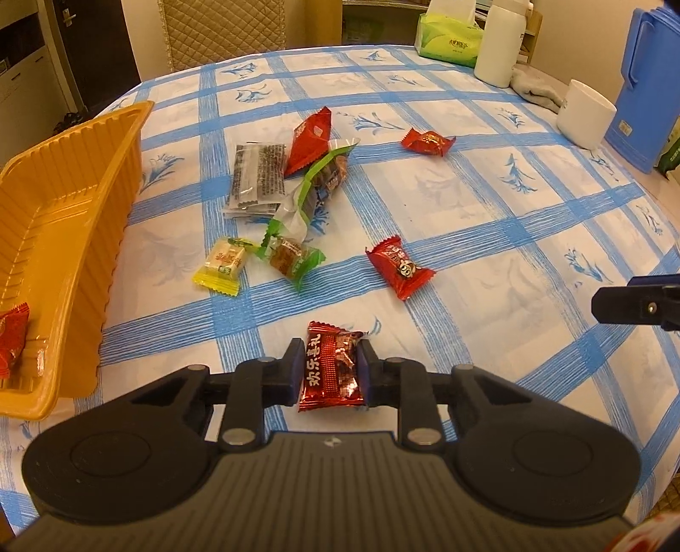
which one is more distant pixel x=585, y=182 or pixel x=230, y=301 -> Pixel x=585, y=182
Is pixel x=200, y=474 further away from the camera than pixel x=103, y=268? True or false? -> False
What depth does the camera see pixel x=533, y=364 at in mm? -> 167 mm
What's the spatial distance between pixel x=230, y=301 and pixel x=533, y=364 in mm? -> 198 mm
the depth at pixel x=302, y=452 in mm? -> 56 mm
What's the distance to pixel x=549, y=243 from the camera position in mm? -> 225 mm
